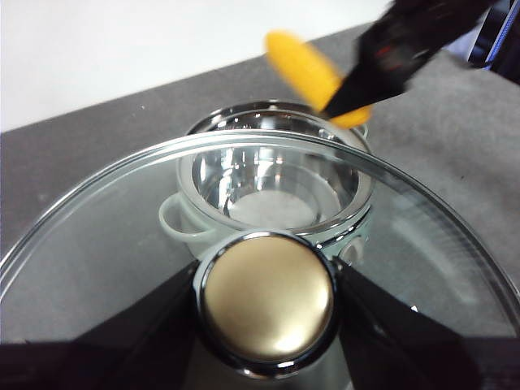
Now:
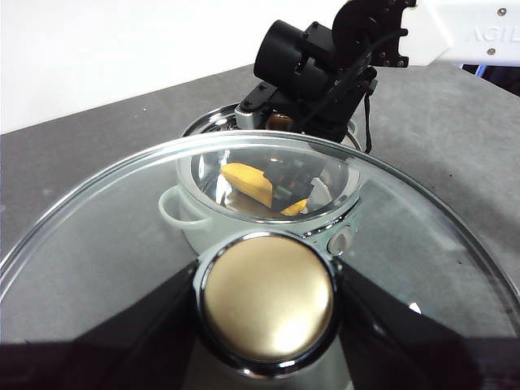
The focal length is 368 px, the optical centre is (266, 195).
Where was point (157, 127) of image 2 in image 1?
[156, 127]
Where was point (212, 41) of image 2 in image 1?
[212, 34]
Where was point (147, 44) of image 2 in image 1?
[145, 39]
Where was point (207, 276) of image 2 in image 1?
moved
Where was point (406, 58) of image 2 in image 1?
moved
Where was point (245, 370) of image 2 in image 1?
moved
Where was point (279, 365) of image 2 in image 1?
moved
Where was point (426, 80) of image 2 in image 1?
[435, 74]
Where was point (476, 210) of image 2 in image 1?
[489, 214]
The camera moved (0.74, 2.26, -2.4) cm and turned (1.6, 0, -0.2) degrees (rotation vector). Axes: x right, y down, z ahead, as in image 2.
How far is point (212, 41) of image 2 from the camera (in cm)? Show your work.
Same point in image 1: (212, 34)
Lens distortion: small
Without the rotation = (212, 34) rotated by (-1.6, 0, 0.2) degrees = (213, 46)
Parallax in y = 46 − 41 = 5 px, too small to triangulate
Estimated depth ≈ 82.0 cm
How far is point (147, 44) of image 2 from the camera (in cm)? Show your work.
Same point in image 1: (145, 39)
Lens distortion: small
Without the rotation = (145, 39) rotated by (-1.6, 0, 0.2) degrees = (147, 51)
Parallax in y = 51 − 44 = 7 px, too small to triangulate
Estimated depth ≈ 74.0 cm
